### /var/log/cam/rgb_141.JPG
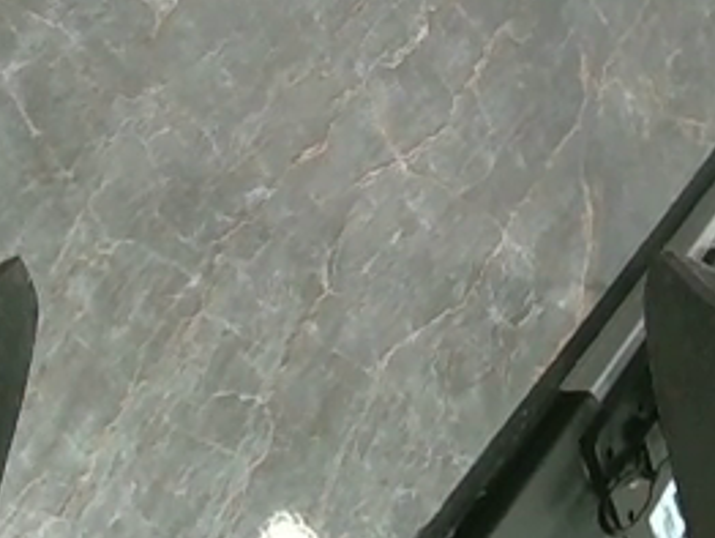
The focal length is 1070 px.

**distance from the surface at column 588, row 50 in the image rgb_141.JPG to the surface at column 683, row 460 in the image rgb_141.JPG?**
18.3 inches.

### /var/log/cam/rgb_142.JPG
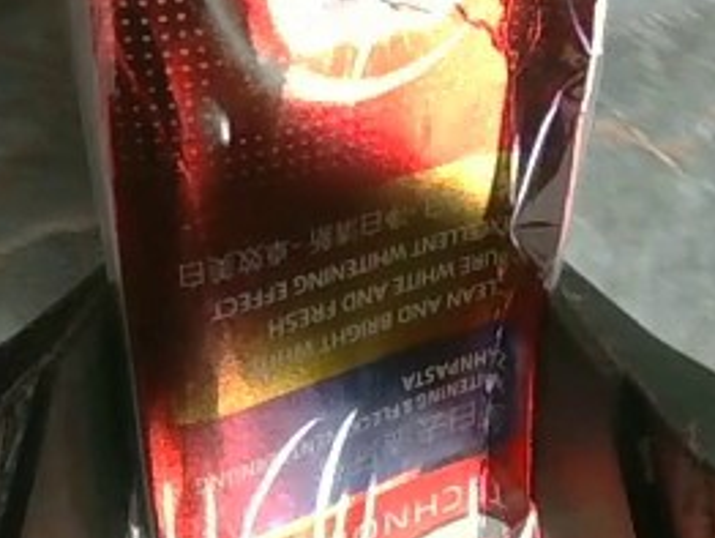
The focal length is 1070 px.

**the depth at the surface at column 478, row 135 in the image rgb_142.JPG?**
4.5 inches.

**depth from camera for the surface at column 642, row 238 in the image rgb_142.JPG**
7.6 inches.

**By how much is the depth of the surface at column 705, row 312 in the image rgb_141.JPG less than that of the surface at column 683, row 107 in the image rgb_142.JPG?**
2.3 inches.

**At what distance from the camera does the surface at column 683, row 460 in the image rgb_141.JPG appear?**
5.3 inches.

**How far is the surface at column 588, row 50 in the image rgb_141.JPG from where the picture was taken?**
22.5 inches.

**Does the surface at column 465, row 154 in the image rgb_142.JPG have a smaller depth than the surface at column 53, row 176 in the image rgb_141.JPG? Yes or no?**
Yes.

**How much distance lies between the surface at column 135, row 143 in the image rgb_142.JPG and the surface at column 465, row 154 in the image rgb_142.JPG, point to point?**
1.4 inches.

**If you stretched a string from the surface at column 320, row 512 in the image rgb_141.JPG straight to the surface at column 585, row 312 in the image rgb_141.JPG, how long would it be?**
8.2 inches.

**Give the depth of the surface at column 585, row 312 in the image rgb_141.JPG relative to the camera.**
22.2 inches.

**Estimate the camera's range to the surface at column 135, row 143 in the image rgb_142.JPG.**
4.0 inches.

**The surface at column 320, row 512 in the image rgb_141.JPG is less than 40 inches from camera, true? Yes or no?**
Yes.

